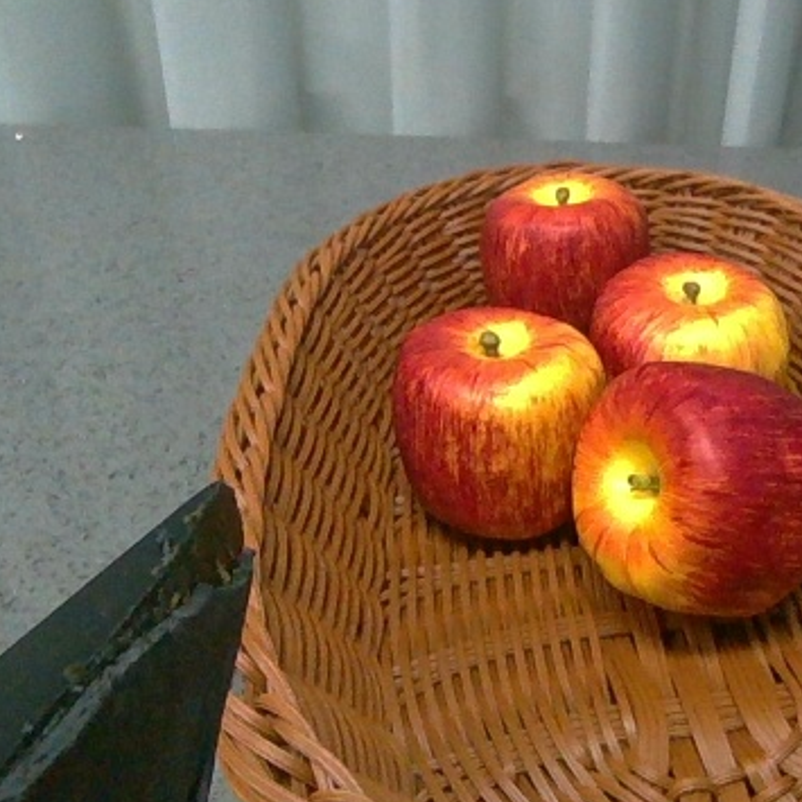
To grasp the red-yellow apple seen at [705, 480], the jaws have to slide right.
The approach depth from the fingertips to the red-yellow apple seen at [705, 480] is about 9.2 cm.
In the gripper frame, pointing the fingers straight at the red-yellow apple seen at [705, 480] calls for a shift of 3.6 cm to the right and 7.8 cm down.
